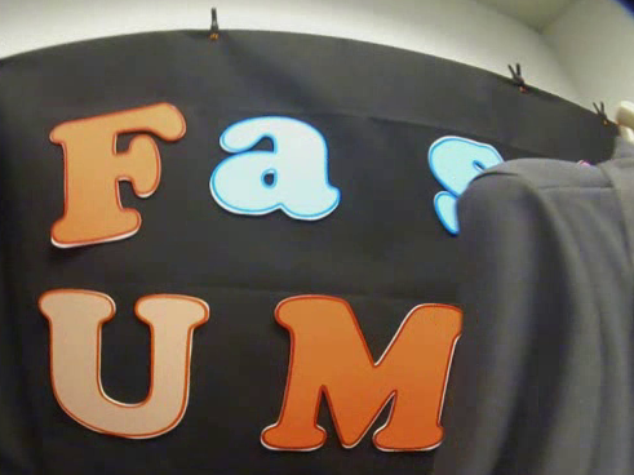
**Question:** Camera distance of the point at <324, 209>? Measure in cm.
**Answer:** 86.2 cm

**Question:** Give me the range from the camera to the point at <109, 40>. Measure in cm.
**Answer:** 92.8 cm

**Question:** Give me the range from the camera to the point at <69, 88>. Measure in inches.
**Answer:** 34.2 in

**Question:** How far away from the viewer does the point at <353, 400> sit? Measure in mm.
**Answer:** 763 mm

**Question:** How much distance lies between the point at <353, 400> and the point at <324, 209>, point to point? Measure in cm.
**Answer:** 42.9 cm

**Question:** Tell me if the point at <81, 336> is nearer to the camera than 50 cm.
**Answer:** No

